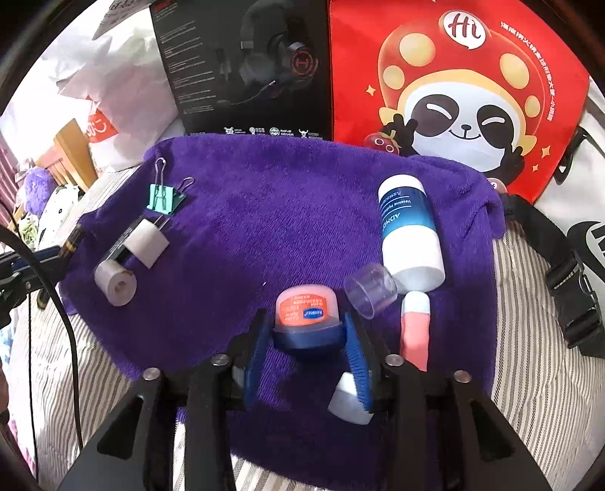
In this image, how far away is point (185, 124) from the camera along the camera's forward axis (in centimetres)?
24.8

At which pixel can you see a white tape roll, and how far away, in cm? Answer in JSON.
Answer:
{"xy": [115, 282], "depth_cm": 12.9}

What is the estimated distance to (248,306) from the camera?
0.455 ft

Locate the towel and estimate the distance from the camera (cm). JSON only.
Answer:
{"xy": [265, 226], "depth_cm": 17.2}

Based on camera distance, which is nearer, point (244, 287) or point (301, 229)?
point (244, 287)

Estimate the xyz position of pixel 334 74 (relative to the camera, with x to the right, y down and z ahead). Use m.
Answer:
(0.022, -0.152, 0.149)

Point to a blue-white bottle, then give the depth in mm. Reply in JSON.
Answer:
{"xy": [408, 230], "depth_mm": 120}

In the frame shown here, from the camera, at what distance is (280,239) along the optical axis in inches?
6.48

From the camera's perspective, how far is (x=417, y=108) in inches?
5.52

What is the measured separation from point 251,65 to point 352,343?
24.9cm

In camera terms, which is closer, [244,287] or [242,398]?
[242,398]

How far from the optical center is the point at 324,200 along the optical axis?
181mm

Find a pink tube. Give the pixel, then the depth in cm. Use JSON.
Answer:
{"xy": [415, 329], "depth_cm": 11.1}

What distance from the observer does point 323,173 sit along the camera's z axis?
0.185m

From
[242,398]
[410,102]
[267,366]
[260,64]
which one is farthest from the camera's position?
[260,64]

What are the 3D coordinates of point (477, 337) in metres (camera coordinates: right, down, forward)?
(0.089, 0.042, 0.093)

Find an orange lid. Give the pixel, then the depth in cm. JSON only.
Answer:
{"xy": [306, 314], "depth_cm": 11.1}

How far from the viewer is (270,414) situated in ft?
0.337

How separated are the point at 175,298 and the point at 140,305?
35 mm

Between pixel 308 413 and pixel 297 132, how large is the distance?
9.73 inches

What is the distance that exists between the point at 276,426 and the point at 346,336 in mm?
63

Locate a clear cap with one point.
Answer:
[371,289]

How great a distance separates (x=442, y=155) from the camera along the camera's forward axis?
160 mm
